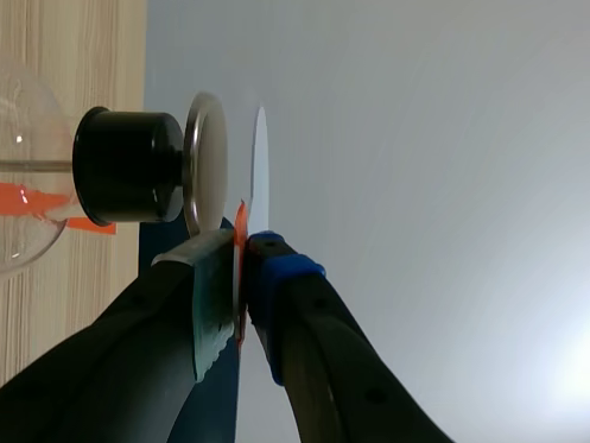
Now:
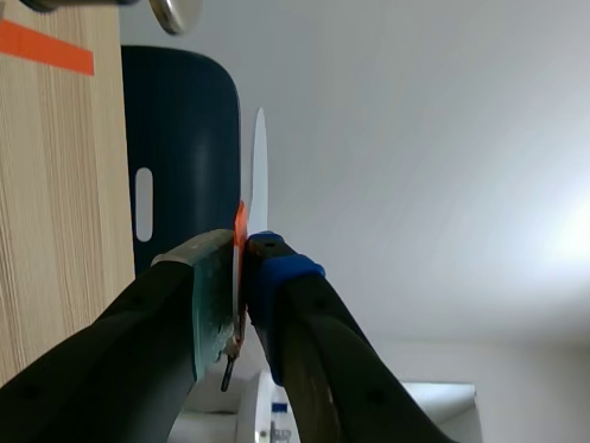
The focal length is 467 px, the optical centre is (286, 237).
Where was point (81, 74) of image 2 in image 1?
[104, 233]
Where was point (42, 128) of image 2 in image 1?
[66, 283]
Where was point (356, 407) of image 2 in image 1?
on the gripper
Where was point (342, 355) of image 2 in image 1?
on the gripper
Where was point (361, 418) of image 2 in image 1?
on the gripper
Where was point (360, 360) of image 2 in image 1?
on the gripper
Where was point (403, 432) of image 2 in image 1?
on the gripper
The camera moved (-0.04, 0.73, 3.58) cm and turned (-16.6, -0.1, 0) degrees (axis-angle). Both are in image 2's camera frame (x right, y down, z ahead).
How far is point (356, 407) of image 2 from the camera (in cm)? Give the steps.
In image 1: it moves with the camera, so can't triangulate
Estimated depth ~ 6.4 cm
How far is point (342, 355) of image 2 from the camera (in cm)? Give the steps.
In image 1: it moves with the camera, so can't triangulate
Estimated depth ~ 7.4 cm
